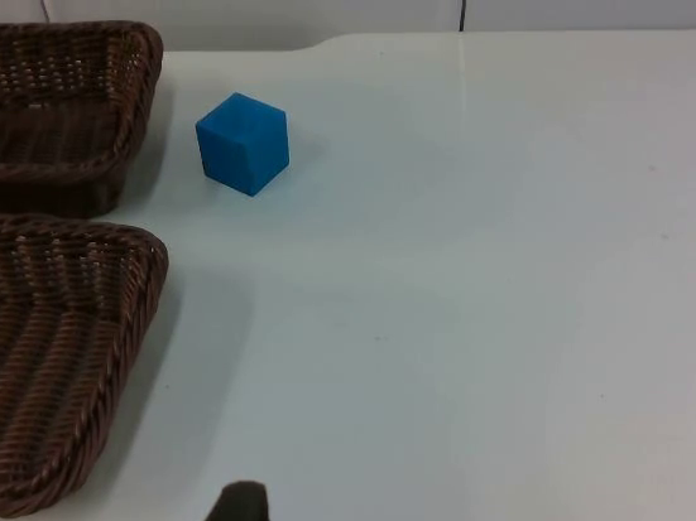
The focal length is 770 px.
How much jaw opening does the blue cube require?
7.8 cm
How far away does the blue cube sit from the point where this was shot?
55.4 cm
